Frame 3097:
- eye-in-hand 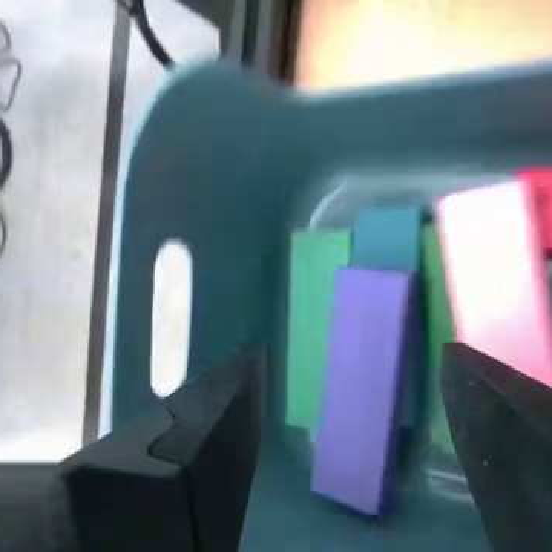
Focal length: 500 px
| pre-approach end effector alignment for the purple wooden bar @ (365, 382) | Right 0.005 m / down 0.023 m. |
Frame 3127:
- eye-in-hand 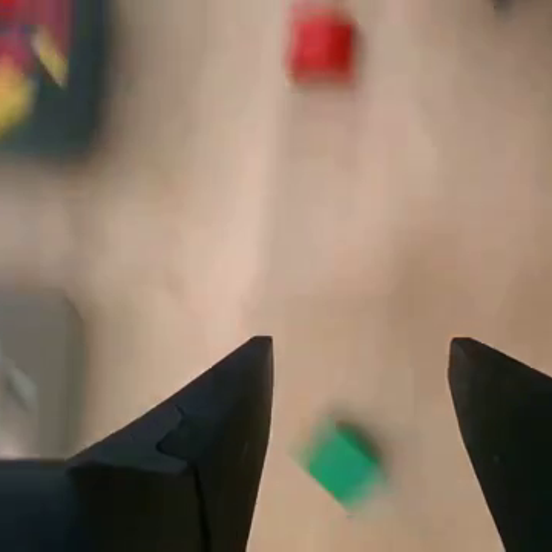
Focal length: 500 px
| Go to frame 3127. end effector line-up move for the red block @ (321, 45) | Left 0.007 m / up 0.083 m. |
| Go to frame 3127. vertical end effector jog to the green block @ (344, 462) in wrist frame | Down 0.124 m. |
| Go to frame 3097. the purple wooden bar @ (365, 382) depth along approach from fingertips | 0.031 m. |
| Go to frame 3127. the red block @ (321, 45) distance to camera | 0.260 m. |
